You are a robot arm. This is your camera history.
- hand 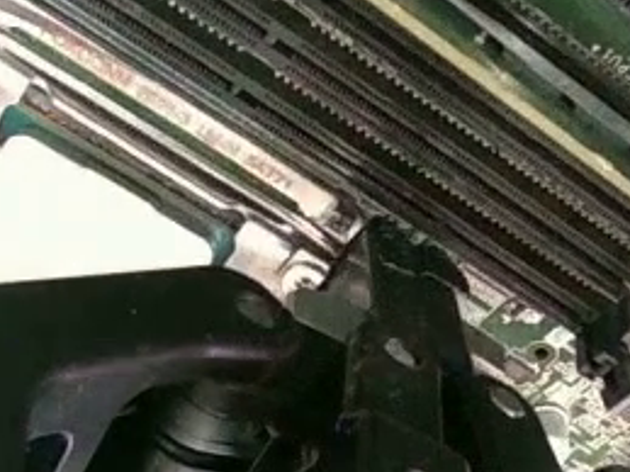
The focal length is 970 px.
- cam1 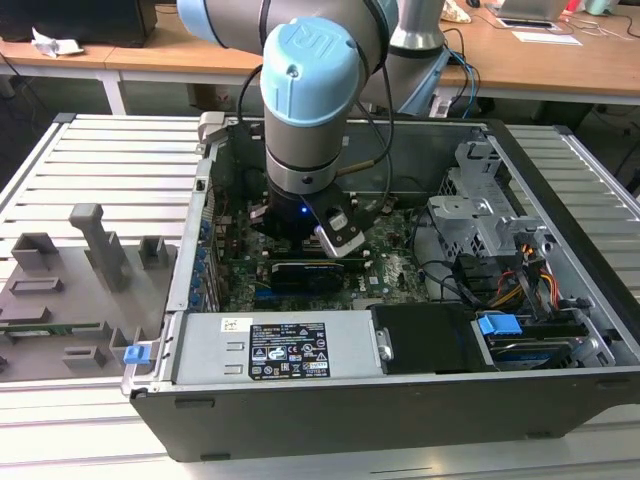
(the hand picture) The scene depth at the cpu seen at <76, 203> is sixteen centimetres.
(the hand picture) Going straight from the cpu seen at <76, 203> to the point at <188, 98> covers three centimetres.
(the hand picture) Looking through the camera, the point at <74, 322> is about nine centimetres away.
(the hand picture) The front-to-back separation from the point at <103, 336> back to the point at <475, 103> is five centimetres.
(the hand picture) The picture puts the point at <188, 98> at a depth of fifteen centimetres.
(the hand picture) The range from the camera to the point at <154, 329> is ten centimetres.
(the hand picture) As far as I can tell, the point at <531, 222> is fifteen centimetres from the camera.
